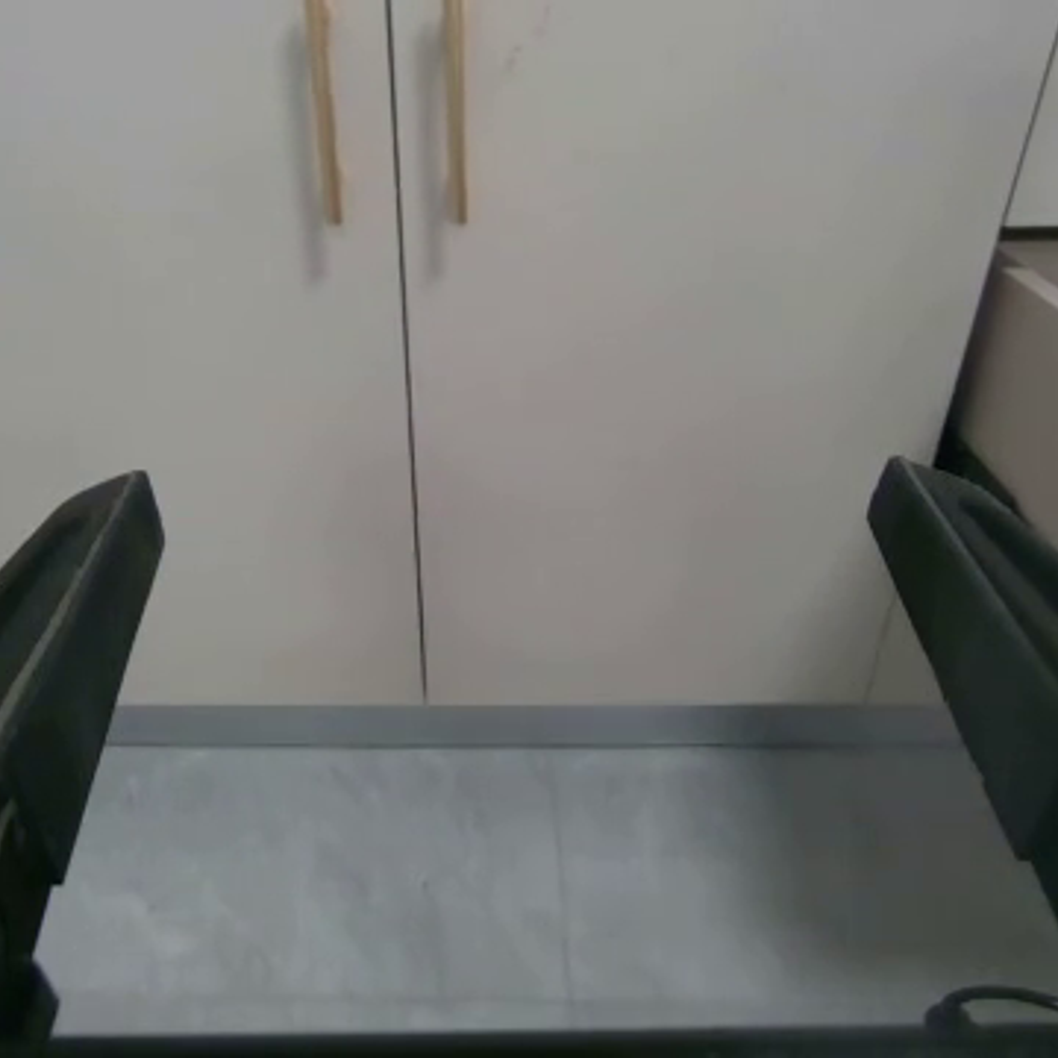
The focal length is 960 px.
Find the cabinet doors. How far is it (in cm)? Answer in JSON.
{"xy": [692, 295], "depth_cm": 68.6}
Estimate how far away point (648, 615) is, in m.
0.861
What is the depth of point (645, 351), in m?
0.711
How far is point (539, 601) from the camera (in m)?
0.852
